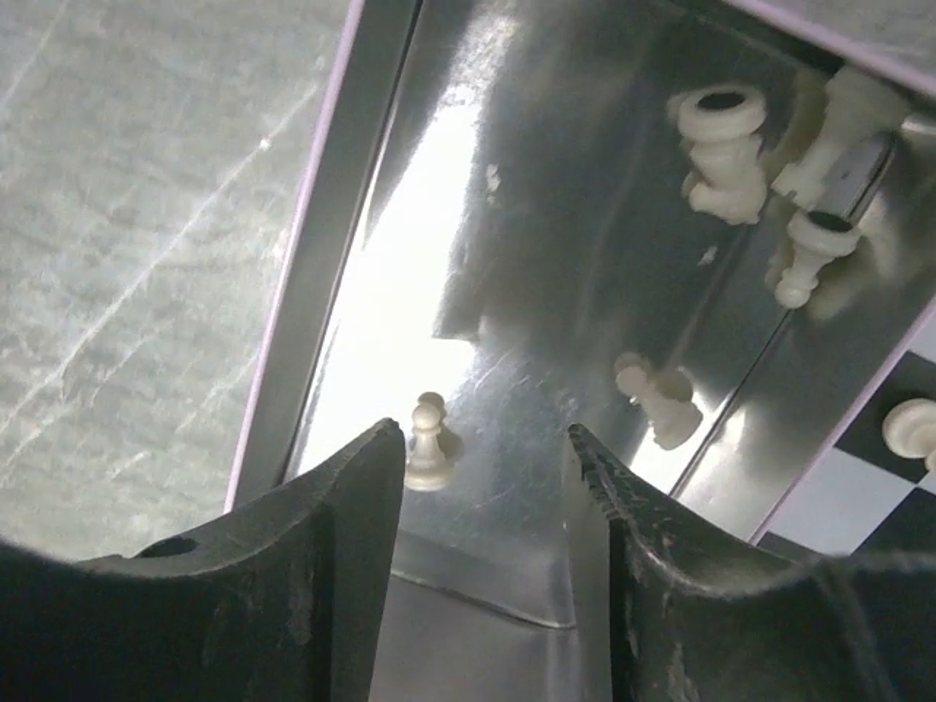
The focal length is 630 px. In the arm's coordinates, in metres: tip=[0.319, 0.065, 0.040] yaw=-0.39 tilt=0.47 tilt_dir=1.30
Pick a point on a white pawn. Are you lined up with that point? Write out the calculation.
White pawn: at (920, 424)
Where the gripper would land: (493, 369)
Offset right in the picture ≈ 0.108 m
Offset up in the picture ≈ -0.002 m
Picture right, in the arm's axes = (cos(yaw), sin(yaw)) = (cos(-0.39), sin(-0.39)) = (0.925, -0.380)
Picture up, in the arm's axes = (-sin(yaw), cos(yaw)) = (0.380, 0.925)
Move = offset right * picture right + offset up * picture up = 0.108 * (0.925, -0.380) + (-0.002) * (0.380, 0.925) = (0.099, -0.043) m
Target = tip + move = (0.319, 0.065) + (0.099, -0.043) = (0.418, 0.022) m
Distance to move = sqrt(0.099^2 + (-0.043)^2) = 0.108 m
Lined up (within 0.02 m)? 0.108 >= 0.02, so no
